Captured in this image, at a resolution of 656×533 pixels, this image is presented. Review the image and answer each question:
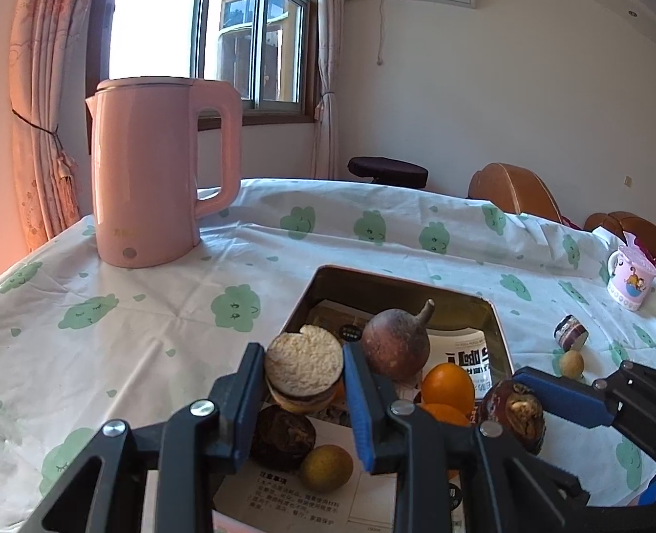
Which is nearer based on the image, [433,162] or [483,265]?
[483,265]

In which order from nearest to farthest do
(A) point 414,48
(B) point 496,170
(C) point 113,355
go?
(C) point 113,355
(B) point 496,170
(A) point 414,48

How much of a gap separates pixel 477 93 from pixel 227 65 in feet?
6.181

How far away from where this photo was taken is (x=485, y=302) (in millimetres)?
219

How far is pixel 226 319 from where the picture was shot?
0.780 feet

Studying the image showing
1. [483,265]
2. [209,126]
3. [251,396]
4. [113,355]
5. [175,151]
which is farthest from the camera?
[209,126]

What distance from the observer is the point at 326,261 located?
1.086 feet

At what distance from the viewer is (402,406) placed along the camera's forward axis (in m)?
0.078

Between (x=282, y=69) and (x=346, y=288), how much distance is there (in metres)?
2.179

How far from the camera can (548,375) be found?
0.105m

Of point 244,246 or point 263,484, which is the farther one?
point 244,246

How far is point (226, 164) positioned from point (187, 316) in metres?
0.187

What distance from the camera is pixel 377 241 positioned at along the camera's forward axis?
386 millimetres

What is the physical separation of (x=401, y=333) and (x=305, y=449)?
0.092 meters

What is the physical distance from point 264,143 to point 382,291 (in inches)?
65.76

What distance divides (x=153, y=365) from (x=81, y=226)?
30.5 centimetres

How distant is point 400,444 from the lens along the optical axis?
67mm

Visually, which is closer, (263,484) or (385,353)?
(263,484)

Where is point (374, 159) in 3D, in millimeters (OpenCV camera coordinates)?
(372, -826, 2194)

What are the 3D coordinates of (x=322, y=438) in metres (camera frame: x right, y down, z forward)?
(-0.002, 0.100, 0.153)

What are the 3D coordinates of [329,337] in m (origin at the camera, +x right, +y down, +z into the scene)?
(0.001, 0.029, 0.120)

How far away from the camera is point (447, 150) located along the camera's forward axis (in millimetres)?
2211

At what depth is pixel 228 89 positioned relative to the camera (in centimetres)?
27.8
